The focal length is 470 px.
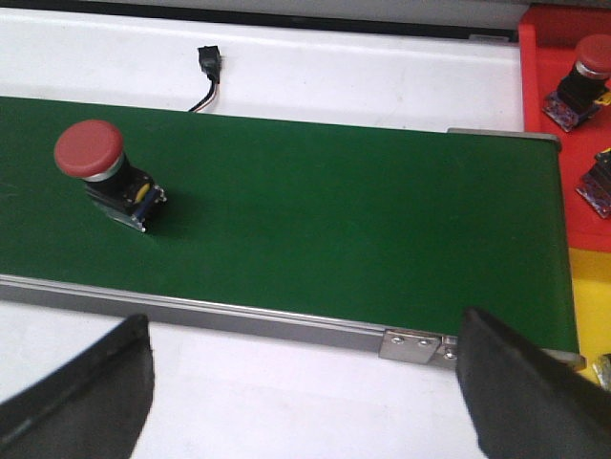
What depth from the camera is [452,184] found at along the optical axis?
1.063 feet

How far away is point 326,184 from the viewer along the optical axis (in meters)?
0.331

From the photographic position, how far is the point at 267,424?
326 mm

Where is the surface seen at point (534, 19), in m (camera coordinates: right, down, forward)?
(0.212, -0.182, 0.435)

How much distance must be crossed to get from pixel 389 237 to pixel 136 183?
0.537 ft

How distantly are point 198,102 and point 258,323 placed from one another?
249mm

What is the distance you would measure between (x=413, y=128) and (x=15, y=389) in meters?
0.386

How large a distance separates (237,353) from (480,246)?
0.188 meters

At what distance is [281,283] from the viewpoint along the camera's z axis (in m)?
0.300

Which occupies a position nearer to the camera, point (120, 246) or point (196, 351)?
point (120, 246)

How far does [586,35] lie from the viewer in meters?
0.438

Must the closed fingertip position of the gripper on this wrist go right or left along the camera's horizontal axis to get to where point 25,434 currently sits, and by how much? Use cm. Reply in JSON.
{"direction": "left", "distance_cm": 4.2}

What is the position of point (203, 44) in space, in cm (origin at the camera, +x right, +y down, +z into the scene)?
(-10.5, -18.4, 50.1)

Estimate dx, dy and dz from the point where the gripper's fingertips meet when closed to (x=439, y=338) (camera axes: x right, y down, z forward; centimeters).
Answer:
(7.8, 3.8, 16.2)

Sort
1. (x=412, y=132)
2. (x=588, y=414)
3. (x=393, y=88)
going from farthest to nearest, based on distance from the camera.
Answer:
1. (x=393, y=88)
2. (x=412, y=132)
3. (x=588, y=414)

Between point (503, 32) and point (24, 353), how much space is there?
515 mm

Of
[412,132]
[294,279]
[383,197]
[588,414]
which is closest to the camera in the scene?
[588,414]

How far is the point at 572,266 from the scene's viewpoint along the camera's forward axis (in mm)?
346

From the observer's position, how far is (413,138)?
34.3 centimetres

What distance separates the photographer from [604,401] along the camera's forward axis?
7.4cm

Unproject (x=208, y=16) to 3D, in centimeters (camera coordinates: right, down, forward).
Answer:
(-10.3, -22.0, 51.7)

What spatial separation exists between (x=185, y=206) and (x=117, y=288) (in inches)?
2.75

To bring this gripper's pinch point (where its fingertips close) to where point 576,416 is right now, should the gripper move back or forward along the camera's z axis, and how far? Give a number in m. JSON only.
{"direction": "back", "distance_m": 0.047}

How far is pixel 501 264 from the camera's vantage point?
295 millimetres

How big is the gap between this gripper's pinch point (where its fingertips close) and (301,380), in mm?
236

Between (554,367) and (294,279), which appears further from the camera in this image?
(294,279)

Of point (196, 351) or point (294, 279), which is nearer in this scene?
point (294, 279)
